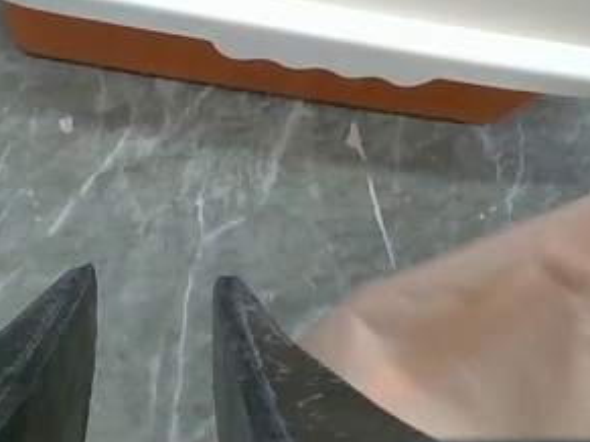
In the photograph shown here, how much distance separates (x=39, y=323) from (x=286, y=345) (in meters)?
0.04

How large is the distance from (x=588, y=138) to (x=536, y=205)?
0.252 feet

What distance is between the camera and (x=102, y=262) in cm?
41.1

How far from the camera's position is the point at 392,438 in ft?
0.27

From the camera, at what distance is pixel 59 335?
0.10m

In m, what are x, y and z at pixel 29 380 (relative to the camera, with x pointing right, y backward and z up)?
(-0.031, -0.089, -0.018)

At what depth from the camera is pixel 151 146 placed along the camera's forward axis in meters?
0.45

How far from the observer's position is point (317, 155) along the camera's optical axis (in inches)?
19.11

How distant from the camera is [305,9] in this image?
0.38m

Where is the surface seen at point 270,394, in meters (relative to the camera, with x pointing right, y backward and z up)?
(-0.003, -0.089, -0.019)

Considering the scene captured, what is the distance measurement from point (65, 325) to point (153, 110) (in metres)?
0.36

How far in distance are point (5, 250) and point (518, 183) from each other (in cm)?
32.0

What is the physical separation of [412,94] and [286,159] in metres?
0.09

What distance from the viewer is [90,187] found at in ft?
1.40

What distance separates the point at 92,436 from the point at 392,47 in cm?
23.6

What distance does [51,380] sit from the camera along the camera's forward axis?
0.313 feet

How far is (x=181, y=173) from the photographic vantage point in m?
0.45

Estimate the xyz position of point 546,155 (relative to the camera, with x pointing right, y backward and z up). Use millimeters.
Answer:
(163, -545, 44)
